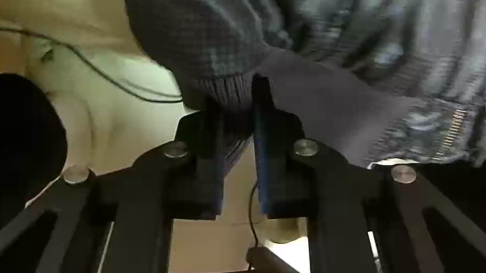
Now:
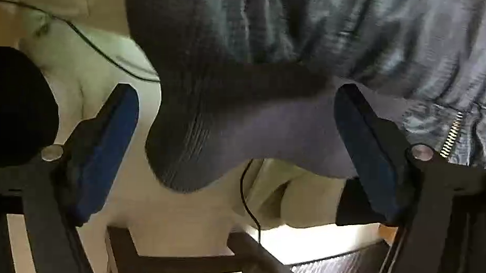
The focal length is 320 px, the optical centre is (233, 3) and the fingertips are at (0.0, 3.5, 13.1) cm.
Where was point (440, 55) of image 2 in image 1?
[439, 47]
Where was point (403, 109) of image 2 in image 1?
[406, 106]
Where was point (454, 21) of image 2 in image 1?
[450, 11]
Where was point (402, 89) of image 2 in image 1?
[403, 86]
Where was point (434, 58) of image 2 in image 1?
[433, 50]
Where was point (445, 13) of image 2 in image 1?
[441, 4]
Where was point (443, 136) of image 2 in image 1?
[446, 131]
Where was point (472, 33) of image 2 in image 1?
[469, 23]
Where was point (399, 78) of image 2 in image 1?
[398, 73]
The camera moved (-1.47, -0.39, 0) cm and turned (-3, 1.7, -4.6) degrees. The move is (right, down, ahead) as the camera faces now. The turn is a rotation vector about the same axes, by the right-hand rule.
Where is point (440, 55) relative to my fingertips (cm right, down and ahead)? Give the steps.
In image 1: (439, 47)
Lens distortion: too large to triangulate
Estimated depth ≈ 14.9 cm
Right of the camera ≈ 11.5 cm
Down from the camera ≈ 2.9 cm
Offset = (right, down, depth) − fingertips = (11.5, 2.9, 14.9) − (0.0, 3.5, 13.1) = (11.5, -0.6, 1.8) cm
Between the fingers? no
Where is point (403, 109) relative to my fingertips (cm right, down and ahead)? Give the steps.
In image 1: (406, 106)
Lens distortion: too large to triangulate
Estimated depth ≈ 18.0 cm
Right of the camera ≈ 11.2 cm
Down from the camera ≈ 6.9 cm
Offset = (right, down, depth) − fingertips = (11.2, 6.9, 18.0) − (0.0, 3.5, 13.1) = (11.2, 3.4, 4.9) cm
Between the fingers? no
